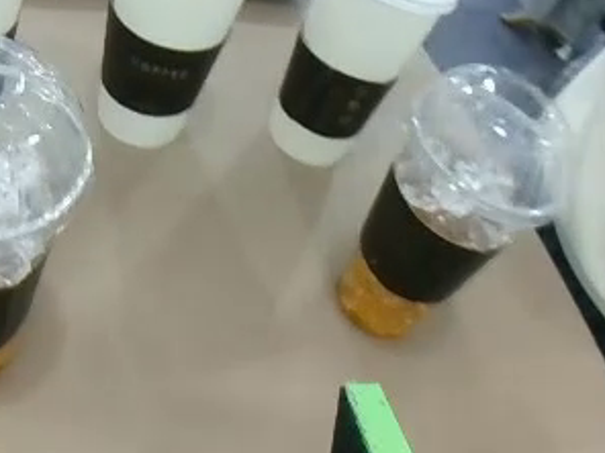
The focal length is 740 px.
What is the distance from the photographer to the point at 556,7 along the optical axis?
2.98m

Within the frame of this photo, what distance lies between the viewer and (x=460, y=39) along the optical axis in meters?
2.71

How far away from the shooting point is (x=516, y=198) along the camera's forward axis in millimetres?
349

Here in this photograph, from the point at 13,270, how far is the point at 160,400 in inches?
5.39

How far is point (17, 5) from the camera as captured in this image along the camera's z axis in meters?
0.37

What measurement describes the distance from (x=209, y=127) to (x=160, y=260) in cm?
12.8

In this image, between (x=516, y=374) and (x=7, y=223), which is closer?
(x=7, y=223)

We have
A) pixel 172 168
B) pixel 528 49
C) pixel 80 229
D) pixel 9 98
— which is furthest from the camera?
pixel 528 49

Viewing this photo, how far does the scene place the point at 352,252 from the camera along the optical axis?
495 millimetres

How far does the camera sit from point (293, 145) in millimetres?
525

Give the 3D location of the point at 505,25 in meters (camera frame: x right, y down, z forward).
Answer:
(0.868, -0.825, 2.946)

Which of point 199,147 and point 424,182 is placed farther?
point 199,147

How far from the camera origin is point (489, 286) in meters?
0.53

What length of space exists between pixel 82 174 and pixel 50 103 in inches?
1.12

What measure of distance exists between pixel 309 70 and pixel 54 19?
21.0cm

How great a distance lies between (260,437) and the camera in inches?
15.09

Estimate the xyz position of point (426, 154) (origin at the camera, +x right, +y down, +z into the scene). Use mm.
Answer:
(60, -34, 352)

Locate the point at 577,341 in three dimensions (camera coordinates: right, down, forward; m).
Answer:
(0.208, 0.087, 0.528)

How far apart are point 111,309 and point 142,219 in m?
0.07

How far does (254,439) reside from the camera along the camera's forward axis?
0.38 metres

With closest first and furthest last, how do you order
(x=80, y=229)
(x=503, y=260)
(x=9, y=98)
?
(x=9, y=98) < (x=80, y=229) < (x=503, y=260)

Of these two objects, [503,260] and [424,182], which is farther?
[503,260]

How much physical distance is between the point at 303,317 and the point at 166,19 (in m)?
0.19
